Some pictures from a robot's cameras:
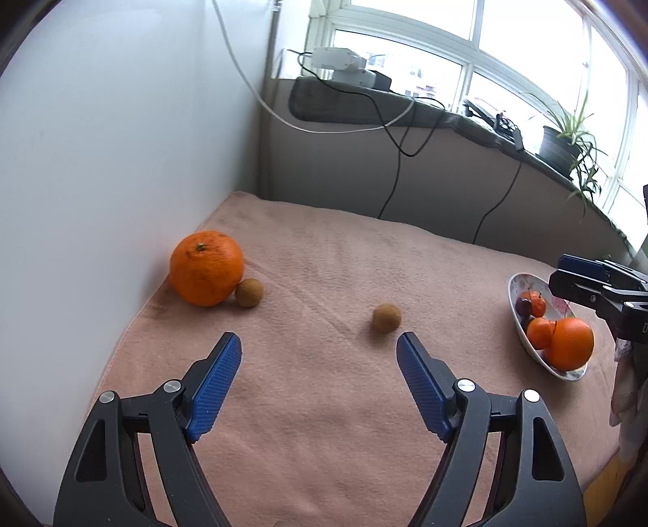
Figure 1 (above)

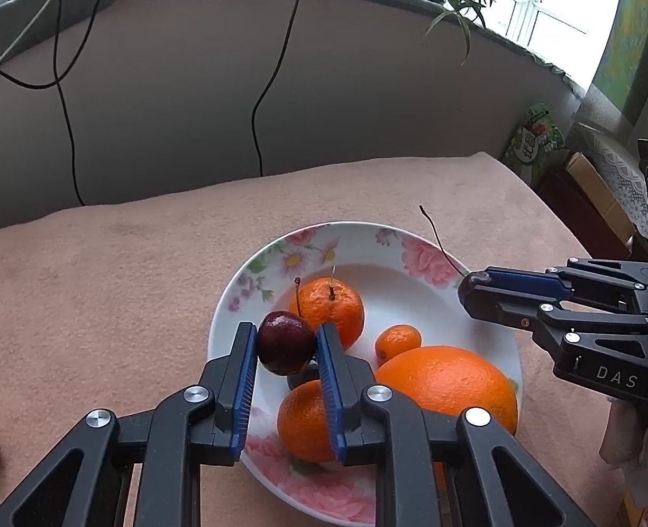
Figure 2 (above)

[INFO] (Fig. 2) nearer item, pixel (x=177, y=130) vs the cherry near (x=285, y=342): The cherry near (x=285, y=342)
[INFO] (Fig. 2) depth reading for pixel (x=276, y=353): 11 centimeters
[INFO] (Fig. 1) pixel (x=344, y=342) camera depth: 21 centimeters
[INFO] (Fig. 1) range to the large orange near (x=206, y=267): 19 centimeters
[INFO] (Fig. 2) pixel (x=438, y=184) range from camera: 34 centimeters
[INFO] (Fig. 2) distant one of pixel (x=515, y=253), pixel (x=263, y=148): Pixel (x=263, y=148)
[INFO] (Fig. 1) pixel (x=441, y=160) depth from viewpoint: 41 centimeters
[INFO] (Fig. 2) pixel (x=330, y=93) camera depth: 39 centimeters
